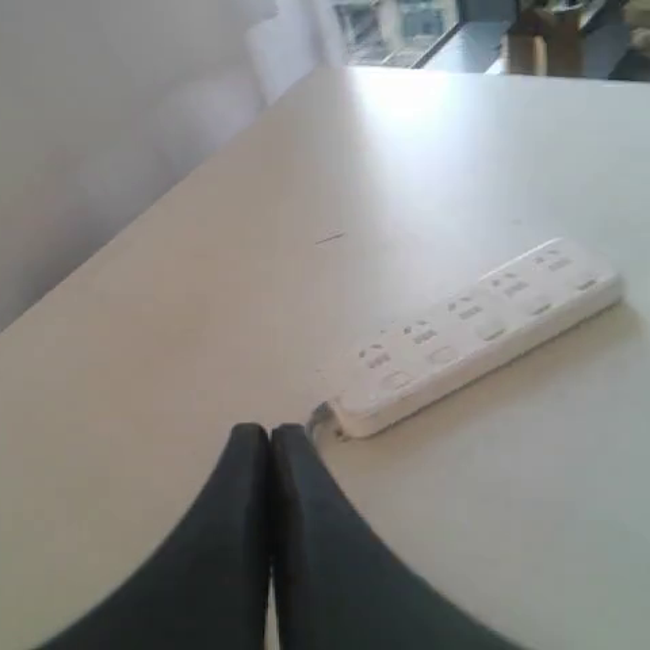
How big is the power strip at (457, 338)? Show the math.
True span ≈ 23.2 cm
Edges: (329, 408), (602, 261)
Span in the image = √((602 − 329)² + (408 − 261)²) = 310 px
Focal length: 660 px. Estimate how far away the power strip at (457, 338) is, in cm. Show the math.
Distance from the camera = focal length × true span ÷ span in the image = 660 × 23.2 ÷ 310 = 49.4 cm
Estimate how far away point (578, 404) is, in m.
0.455
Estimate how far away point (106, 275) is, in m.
0.740
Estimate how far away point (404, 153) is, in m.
0.742
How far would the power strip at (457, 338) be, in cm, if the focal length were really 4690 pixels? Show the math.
Distance from the camera = focal length × true span ÷ span in the image = 4690 × 23.2 ÷ 310 = 351.0 cm
